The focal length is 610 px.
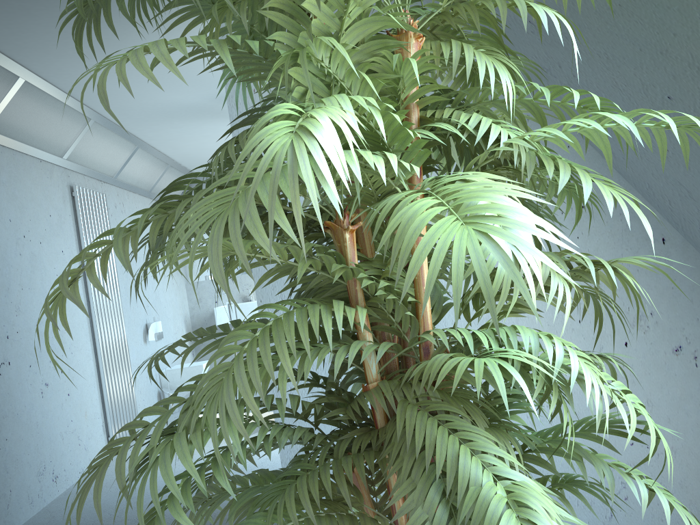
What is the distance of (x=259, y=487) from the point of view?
3.11ft

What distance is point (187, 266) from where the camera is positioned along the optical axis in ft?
6.74

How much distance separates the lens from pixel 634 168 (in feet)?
6.38

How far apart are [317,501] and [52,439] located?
1.61 metres

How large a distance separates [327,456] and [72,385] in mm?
1456

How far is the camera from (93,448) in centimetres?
205

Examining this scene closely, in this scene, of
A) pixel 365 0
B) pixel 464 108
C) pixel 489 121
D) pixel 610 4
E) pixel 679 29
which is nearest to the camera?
pixel 365 0

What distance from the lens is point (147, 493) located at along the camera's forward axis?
2046 mm

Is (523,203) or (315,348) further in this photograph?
(523,203)

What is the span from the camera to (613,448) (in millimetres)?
884

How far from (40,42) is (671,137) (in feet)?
6.60

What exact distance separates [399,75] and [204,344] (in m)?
1.46

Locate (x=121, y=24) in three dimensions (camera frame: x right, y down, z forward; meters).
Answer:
(-0.78, -0.81, 2.06)

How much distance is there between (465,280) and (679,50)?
731mm

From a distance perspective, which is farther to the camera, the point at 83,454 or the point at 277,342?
the point at 83,454

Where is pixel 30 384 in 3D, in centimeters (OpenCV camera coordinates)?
(-108, 41, 205)

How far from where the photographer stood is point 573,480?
3.31 feet

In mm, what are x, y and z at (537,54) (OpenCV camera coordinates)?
(574, -637, 1854)

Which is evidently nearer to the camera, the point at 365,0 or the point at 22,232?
the point at 365,0

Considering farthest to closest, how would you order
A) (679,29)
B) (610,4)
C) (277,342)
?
(679,29) > (610,4) > (277,342)

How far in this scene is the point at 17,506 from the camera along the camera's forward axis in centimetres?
204

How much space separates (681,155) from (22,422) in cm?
222

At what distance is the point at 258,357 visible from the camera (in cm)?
89
